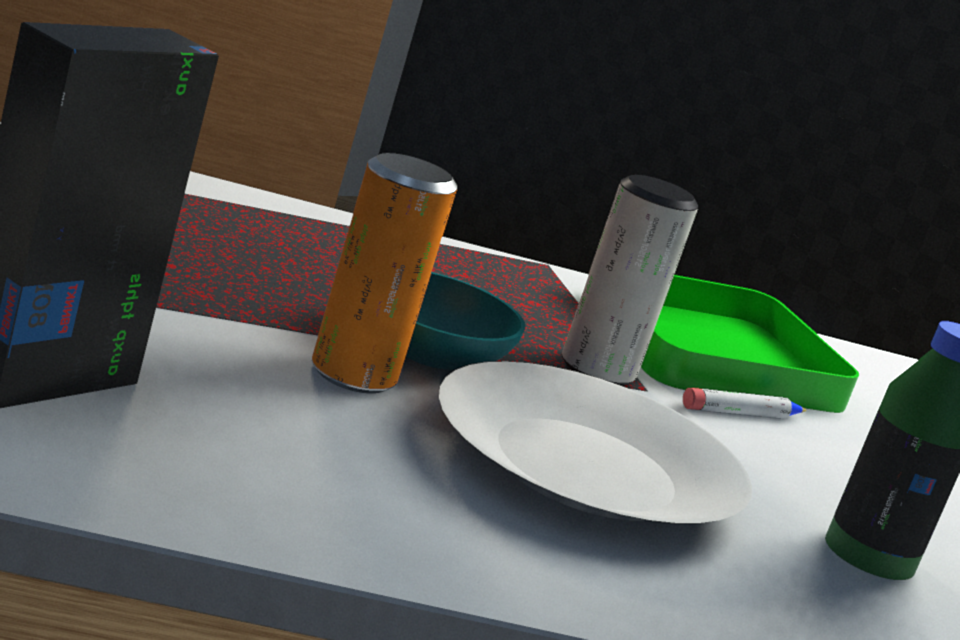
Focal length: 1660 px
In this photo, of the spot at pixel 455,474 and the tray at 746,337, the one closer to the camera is the spot at pixel 455,474.
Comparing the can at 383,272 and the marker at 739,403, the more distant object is the marker.
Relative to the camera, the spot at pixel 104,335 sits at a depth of 857 mm.
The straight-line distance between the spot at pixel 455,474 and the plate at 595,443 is 121 mm.
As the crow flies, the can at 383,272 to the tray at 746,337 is 432 mm.
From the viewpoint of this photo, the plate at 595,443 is 997 mm away.
